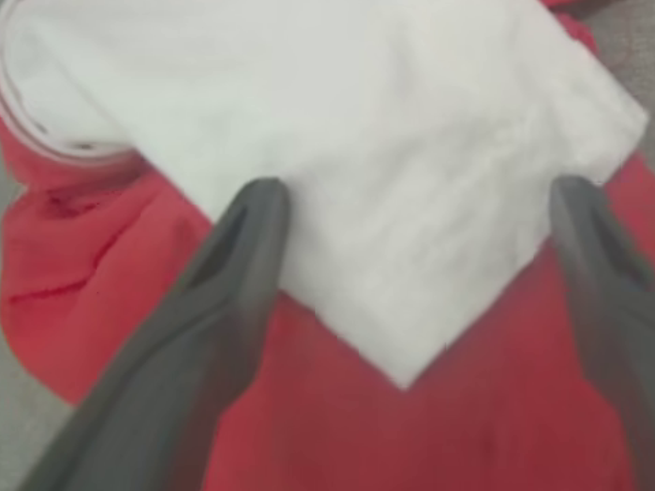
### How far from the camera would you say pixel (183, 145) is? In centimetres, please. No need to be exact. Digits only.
12

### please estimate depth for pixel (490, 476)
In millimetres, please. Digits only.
108

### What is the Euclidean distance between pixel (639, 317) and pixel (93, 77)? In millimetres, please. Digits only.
105

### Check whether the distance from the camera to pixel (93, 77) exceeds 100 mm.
Yes.

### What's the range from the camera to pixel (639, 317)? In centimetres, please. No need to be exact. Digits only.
7

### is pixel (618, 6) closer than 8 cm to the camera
No.

